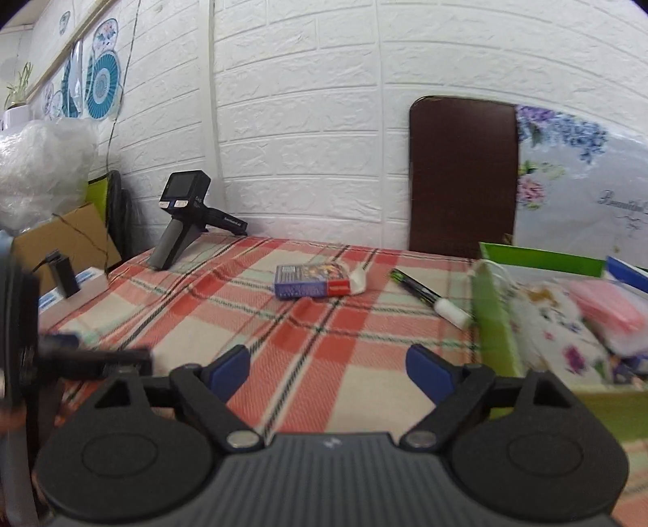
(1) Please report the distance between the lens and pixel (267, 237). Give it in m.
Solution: 0.575m
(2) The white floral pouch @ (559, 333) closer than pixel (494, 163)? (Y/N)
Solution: Y
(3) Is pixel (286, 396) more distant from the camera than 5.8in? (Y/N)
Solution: Y
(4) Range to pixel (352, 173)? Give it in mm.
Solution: 470mm
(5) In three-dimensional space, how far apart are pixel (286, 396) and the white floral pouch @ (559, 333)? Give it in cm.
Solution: 21.4cm
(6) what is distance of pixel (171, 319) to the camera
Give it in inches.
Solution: 12.2in
